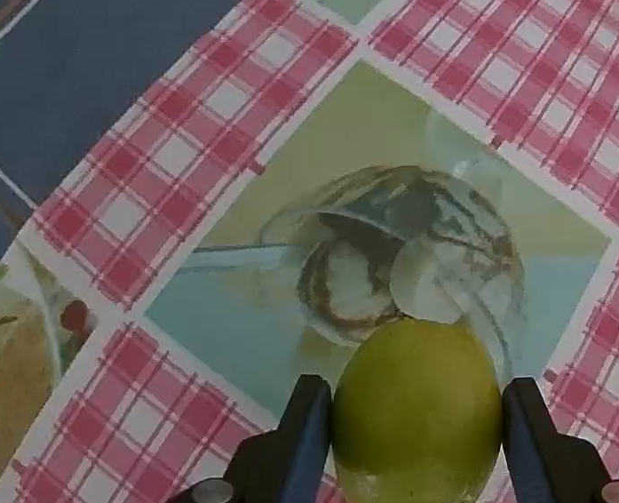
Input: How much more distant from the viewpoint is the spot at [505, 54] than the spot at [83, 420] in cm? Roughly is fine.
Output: 4 cm
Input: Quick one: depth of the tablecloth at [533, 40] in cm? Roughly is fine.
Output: 20 cm
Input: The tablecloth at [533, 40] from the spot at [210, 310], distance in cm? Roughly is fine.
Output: 16 cm
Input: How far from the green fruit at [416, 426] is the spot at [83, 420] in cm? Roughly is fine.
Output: 11 cm
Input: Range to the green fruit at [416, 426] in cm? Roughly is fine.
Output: 10 cm
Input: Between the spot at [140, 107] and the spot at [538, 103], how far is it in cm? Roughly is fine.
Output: 15 cm
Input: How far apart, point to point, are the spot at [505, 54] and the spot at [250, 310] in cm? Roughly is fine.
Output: 14 cm
